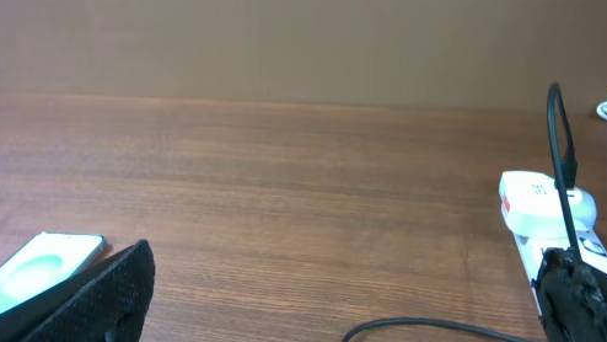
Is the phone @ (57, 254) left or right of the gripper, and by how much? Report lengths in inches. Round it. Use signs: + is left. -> 10
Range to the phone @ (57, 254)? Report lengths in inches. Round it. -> 13
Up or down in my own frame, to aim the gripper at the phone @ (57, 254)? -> down
